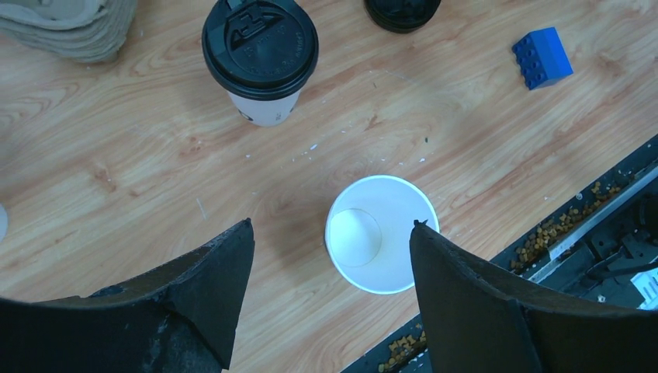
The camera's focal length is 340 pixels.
[request] In which direction and by how much should the end effector translate sideways to align with the black lid at x=259, y=39?
[reply] 2.2 in to the left
[request] Can you tell how far the cup at x=375, y=210 is from the camera?
[reply] 13.3 in
[request] The cup at x=375, y=210 on the left side of the tool? Answer yes or no.
[reply] no
[request] Still short of the black lid at x=259, y=39 after the jaws advance 4.4 in straight ahead? Answer yes or no.
[reply] yes
